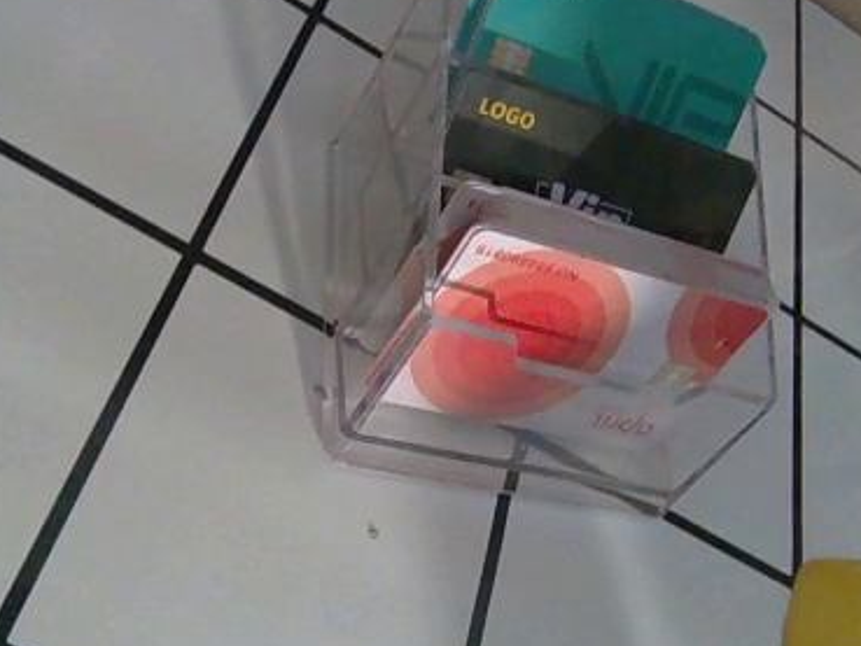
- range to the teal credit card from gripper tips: 18.1 centimetres.
